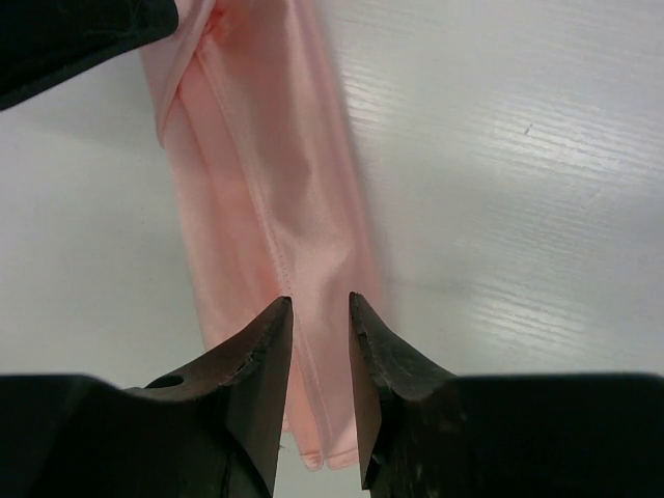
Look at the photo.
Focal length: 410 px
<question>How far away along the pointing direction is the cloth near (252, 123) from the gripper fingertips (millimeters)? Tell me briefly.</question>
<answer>The axial distance from the jaws to the cloth near (252, 123) is 103 millimeters.</answer>
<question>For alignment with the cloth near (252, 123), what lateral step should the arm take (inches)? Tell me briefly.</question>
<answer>The lateral offset of the cloth near (252, 123) from the gripper fingertips is 1.4 inches left.</answer>
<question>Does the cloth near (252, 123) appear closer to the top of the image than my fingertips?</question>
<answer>Yes.</answer>
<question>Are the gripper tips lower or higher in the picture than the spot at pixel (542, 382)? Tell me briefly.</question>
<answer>In the picture, the gripper tips appear higher than the spot at pixel (542, 382).</answer>
